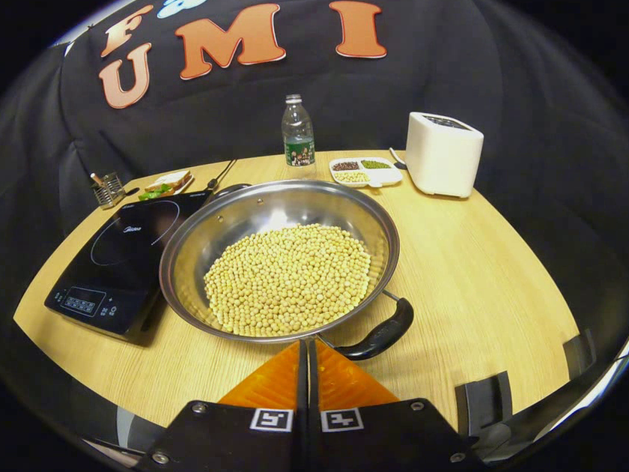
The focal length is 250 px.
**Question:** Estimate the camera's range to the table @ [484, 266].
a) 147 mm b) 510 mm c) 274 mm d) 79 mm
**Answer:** c) 274 mm

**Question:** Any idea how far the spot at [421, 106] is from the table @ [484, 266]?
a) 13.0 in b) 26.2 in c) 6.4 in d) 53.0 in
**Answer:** b) 26.2 in

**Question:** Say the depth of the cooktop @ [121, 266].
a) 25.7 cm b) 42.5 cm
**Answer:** a) 25.7 cm

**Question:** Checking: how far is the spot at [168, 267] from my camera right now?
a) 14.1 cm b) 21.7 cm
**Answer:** b) 21.7 cm

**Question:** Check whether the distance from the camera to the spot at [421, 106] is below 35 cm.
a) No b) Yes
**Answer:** a) No

